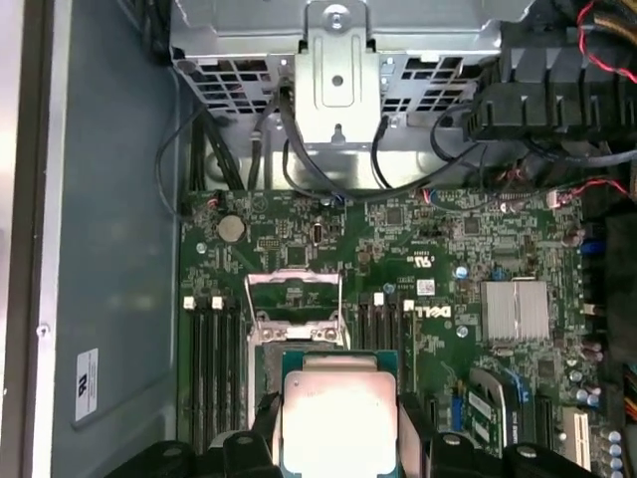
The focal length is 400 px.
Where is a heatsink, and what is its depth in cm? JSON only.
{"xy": [515, 312], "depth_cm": 28.2}
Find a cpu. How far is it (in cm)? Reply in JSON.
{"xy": [335, 419], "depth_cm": 14.6}
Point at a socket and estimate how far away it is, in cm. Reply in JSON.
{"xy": [267, 370], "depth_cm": 29.0}
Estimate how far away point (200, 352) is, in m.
0.293
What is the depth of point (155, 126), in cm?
26.4
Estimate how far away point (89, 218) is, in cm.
18.6
